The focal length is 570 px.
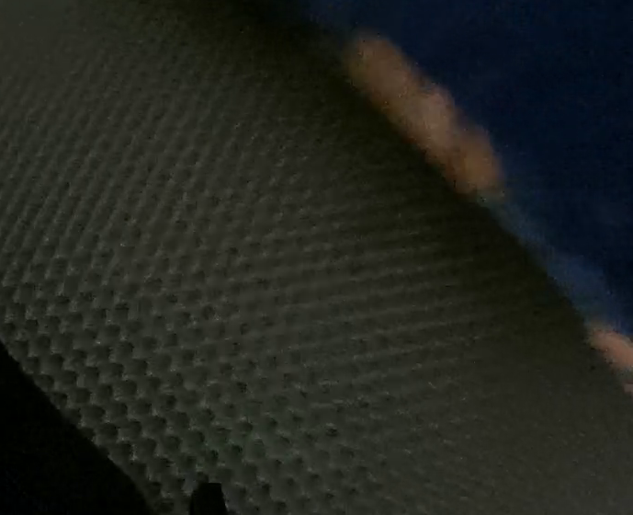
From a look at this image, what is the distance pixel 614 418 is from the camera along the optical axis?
15.1 centimetres

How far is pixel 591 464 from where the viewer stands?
0.478ft

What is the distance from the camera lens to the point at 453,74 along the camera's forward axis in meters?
0.141

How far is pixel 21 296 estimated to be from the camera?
0.137m

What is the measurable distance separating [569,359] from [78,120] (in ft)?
0.526

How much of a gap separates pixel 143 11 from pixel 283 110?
0.062 metres

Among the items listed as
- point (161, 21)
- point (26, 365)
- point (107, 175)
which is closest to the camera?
point (26, 365)

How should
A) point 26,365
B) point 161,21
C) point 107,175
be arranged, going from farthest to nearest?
point 161,21 → point 107,175 → point 26,365

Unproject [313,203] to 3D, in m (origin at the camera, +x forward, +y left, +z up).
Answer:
(0.158, 0.000, 0.015)

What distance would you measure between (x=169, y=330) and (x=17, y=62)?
0.107 meters

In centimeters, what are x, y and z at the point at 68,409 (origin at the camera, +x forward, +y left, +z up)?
(12.9, 6.2, -3.8)

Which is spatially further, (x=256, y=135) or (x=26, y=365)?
(x=256, y=135)

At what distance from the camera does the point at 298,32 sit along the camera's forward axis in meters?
0.175

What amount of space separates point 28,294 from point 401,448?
107mm

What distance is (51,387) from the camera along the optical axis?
0.130 metres

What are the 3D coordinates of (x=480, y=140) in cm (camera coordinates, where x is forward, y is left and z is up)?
(14.6, -4.5, 3.2)

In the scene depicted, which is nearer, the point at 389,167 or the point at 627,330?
the point at 627,330

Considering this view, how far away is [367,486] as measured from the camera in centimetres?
13.5

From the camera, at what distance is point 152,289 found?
144 millimetres

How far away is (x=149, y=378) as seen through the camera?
0.135 meters

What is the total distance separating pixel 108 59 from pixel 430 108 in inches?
3.91

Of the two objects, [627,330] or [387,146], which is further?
[387,146]

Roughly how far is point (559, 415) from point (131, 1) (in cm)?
18.7
